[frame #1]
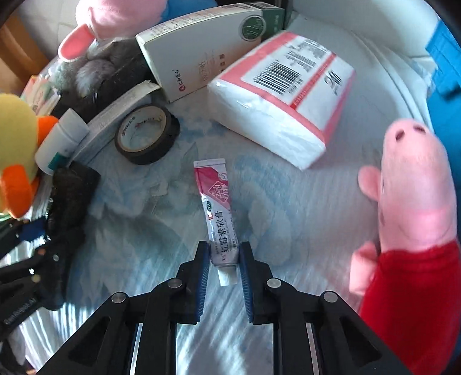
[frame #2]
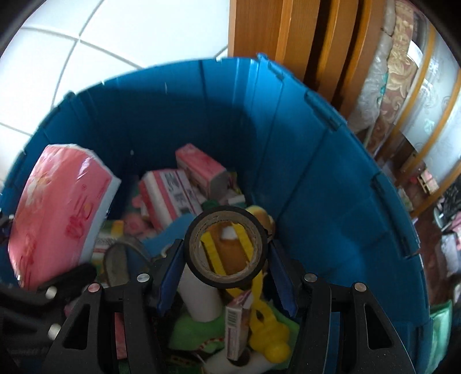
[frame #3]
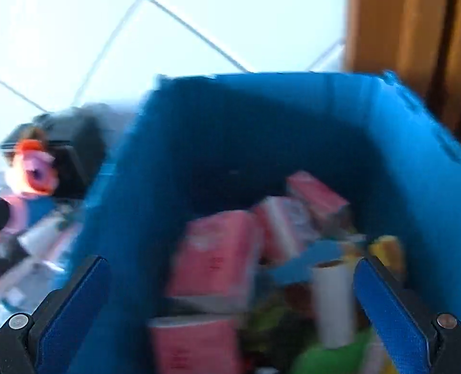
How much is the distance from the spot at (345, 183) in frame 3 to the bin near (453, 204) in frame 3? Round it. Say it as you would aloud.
thirty-one centimetres
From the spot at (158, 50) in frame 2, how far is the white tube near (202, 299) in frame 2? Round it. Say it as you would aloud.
fifty-four centimetres
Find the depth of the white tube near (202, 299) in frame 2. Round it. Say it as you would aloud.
seventeen centimetres
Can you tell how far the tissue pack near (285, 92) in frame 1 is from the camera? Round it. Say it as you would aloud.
twelve centimetres
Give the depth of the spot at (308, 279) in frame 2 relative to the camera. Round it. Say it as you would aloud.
seven centimetres
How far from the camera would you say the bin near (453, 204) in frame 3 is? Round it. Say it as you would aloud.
twenty-six centimetres
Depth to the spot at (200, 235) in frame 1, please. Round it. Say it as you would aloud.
fifteen centimetres
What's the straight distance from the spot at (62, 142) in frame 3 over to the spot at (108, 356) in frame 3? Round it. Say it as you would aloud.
fifty centimetres
